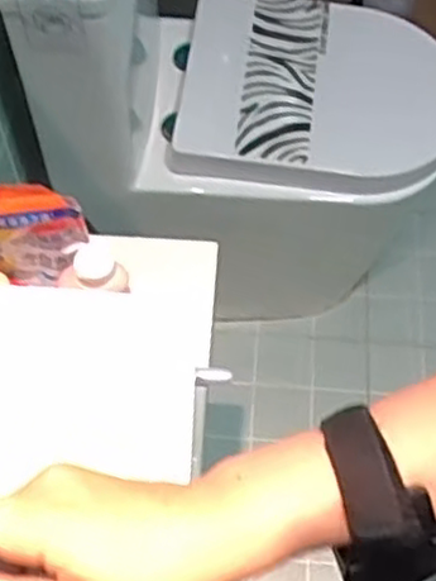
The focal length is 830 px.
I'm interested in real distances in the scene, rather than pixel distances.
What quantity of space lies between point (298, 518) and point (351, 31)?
45.52 inches

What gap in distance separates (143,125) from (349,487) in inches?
40.00

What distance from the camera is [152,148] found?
1.22 metres

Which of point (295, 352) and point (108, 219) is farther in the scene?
point (295, 352)

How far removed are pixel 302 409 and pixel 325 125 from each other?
503 mm

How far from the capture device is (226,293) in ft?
5.29

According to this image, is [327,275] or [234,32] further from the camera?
[327,275]

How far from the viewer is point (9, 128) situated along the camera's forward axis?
1.13 m

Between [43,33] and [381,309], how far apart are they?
854 mm

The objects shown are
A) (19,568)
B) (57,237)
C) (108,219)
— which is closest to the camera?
(19,568)

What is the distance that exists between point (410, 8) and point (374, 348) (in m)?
0.91

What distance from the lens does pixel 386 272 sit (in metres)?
1.62

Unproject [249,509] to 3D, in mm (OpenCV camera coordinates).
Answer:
(13, 91, 343)

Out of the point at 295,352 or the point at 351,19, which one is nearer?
the point at 351,19

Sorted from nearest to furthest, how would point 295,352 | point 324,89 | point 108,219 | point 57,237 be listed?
point 57,237 → point 108,219 → point 324,89 → point 295,352

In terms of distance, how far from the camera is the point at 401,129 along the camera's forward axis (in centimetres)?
147.9

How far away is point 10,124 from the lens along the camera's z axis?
1121 mm

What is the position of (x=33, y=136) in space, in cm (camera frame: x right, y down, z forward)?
(-25.0, -20.9, 114.6)

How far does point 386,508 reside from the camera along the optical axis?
337 millimetres

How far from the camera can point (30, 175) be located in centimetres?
120.1

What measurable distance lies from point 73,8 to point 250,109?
39.0 centimetres

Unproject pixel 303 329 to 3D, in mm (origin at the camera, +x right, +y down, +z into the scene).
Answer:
(161, 74, 1548)

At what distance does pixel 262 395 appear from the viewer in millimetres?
1489
